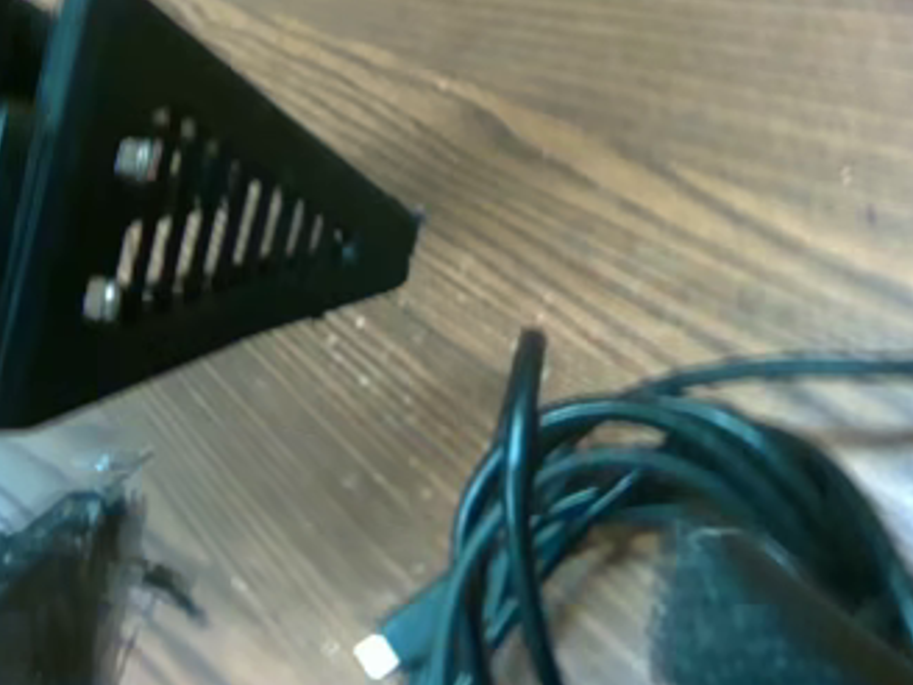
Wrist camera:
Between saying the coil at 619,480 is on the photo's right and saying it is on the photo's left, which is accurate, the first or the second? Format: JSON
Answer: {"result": "the first"}
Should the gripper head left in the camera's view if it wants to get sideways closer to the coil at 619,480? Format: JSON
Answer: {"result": "no"}
